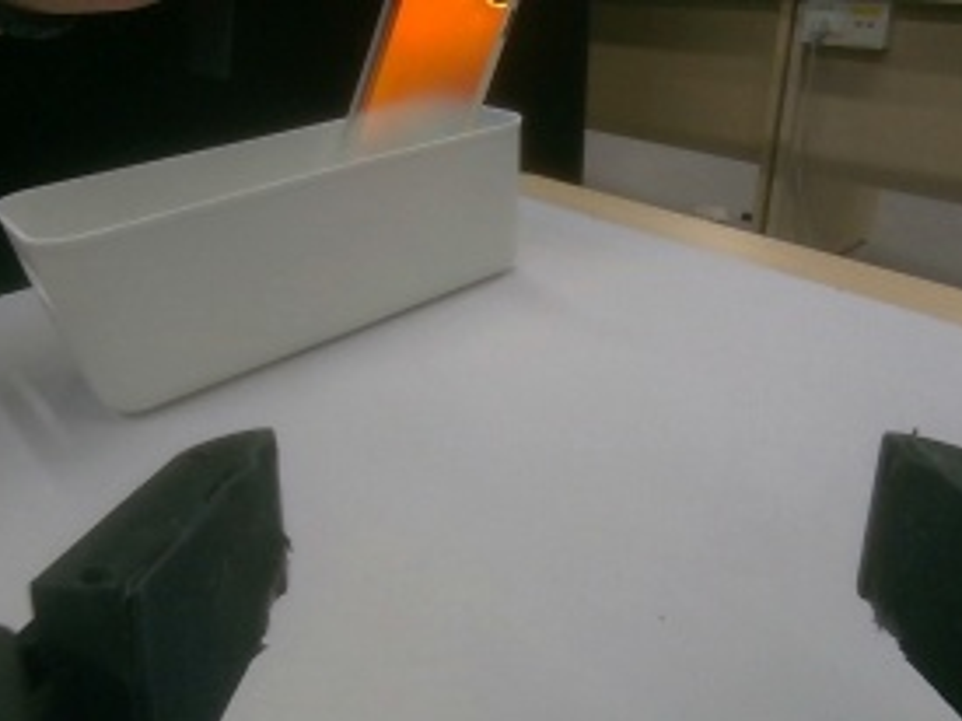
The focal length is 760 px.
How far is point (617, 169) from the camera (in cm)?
206.7
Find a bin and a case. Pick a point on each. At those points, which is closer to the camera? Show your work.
Bin: at (271, 229), depth ≈ 37.3 cm
Case: at (439, 54), depth ≈ 44.7 cm
Depths: 37.3 < 44.7
Closer to the camera: bin
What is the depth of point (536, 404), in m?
0.368
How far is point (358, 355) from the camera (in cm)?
42.0
